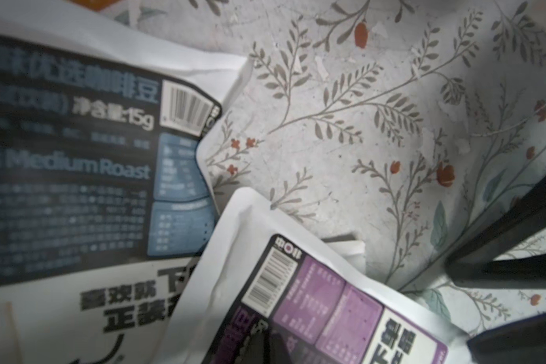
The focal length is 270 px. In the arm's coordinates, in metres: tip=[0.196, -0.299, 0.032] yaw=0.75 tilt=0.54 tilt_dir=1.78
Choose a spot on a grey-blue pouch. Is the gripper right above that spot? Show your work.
Grey-blue pouch: at (28, 164)
Where the gripper would land: (264, 346)
Gap right in the picture ≈ -0.064 m
Gap up in the picture ≈ 0.058 m
Picture right, in the arm's axes = (cos(yaw), sin(yaw)) = (cos(0.75), sin(0.75)) = (0.732, 0.682)
Picture up, in the arm's axes = (-sin(yaw), cos(yaw)) = (-0.682, 0.732)
Move = gap right × picture right + gap up × picture up = -0.064 × (0.732, 0.682) + 0.058 × (-0.682, 0.732) = (-0.086, -0.001) m
New position = tip + move = (0.196, -0.299) + (-0.086, -0.001) = (0.110, -0.300) m
Length of the move = √((-0.086)² + (-0.001)²) = 0.086 m
Lined up (within 0.02 m)? 0.086 ≥ 0.02, so no
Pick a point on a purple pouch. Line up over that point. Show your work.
Purple pouch: at (358, 329)
Where the gripper would land: (264, 346)
Gap right in the picture ≈ 0.038 m
Gap up in the picture ≈ 0.001 m
Picture right, in the arm's axes = (cos(yaw), sin(yaw)) = (cos(0.75), sin(0.75)) = (0.732, 0.682)
Picture up, in the arm's axes = (-sin(yaw), cos(yaw)) = (-0.682, 0.732)
Move = gap right × picture right + gap up × picture up = 0.038 × (0.732, 0.682) + 0.001 × (-0.682, 0.732) = (0.027, 0.027) m
New position = tip + move = (0.196, -0.299) + (0.027, 0.027) = (0.223, -0.272) m
Length of the move = √(0.027² + 0.027²) = 0.038 m
Lined up to begin with (within 0.02 m)? 0.038 ≥ 0.02, so no
